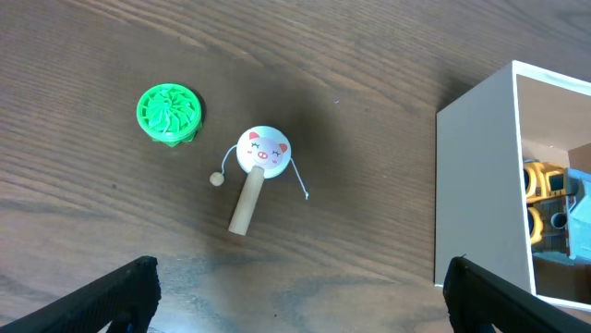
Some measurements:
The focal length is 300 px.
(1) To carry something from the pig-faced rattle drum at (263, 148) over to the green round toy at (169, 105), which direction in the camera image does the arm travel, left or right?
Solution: Left.
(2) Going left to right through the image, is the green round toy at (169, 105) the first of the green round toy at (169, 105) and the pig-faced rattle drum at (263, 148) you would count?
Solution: Yes.
